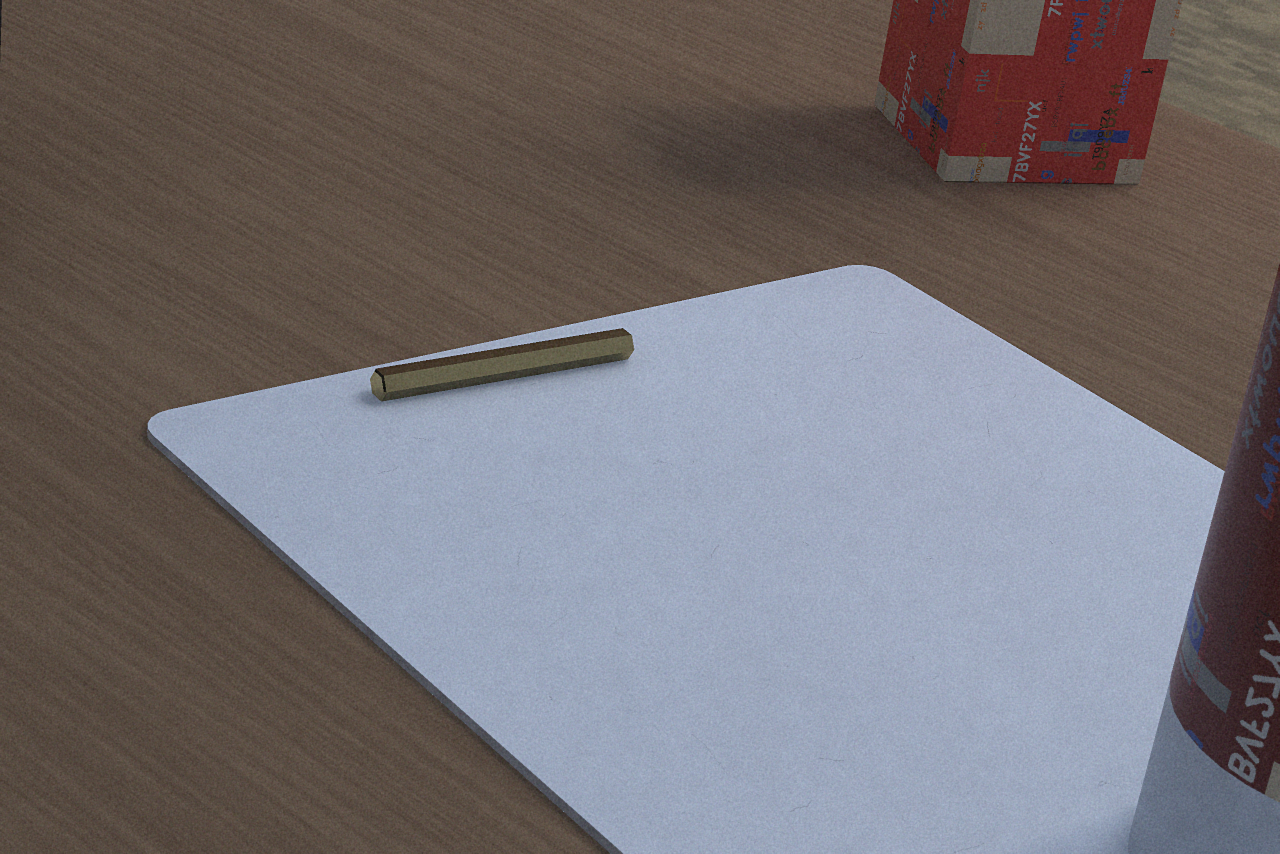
Q1. Can you measure the surface at <1241, 842> to the surface at <926, 461>? Answer in a sentence.
A1. It's about 205 millimetres.

Q2. Can you measure the surface at <142, 301> to the surface at <901, 102>? Answer in a sentence.
A2. It's about 306 millimetres.

Q3. Can you measure the surface at <1170, 90> to the surface at <1256, 133>? Answer in a sentence.
A3. It's about 162 millimetres.

Q4. camera to the surface at <926, 461> distance pls
Tell me briefly.
A4. Depth: 728 millimetres.

Q5. In this picture, how far from the camera is the surface at <1004, 139>? Tell me briefly.
A5. Roughly 913 millimetres.

Q6. What's the distance from my viewpoint to the surface at <1241, 842>? Answer in a sentence.
A6. Its depth is about 541 millimetres.

